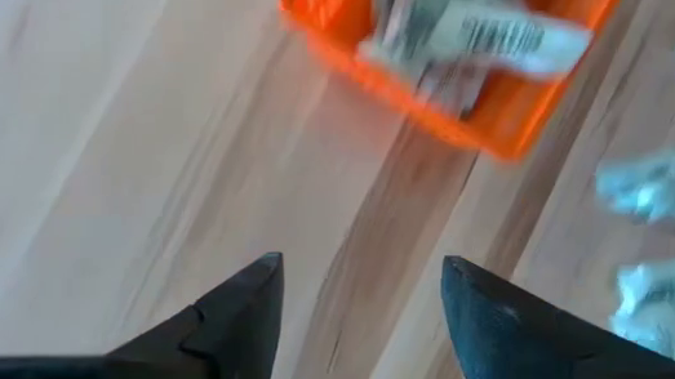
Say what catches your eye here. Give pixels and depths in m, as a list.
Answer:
- bin [341, 47]: 0.167 m

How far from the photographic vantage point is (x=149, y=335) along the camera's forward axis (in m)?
0.063

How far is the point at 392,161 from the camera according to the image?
22.0cm

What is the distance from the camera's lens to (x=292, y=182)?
0.701 ft

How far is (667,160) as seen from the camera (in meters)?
0.232

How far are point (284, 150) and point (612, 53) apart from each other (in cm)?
19.1

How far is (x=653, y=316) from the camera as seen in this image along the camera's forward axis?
0.218 meters

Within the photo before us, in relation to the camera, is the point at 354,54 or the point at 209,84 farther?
the point at 209,84

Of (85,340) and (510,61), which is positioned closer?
(510,61)

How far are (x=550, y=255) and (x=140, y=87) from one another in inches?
9.11

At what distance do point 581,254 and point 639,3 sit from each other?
14.7 centimetres

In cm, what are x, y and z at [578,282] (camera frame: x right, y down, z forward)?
(13.0, 5.1, 22.4)

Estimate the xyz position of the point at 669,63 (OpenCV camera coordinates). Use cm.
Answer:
(18.8, -7.1, 24.0)

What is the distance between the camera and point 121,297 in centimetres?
20.0

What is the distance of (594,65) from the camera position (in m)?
0.236

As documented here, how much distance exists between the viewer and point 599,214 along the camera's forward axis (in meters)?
0.229

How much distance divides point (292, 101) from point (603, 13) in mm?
141

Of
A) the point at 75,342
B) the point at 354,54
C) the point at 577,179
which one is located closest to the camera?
the point at 354,54
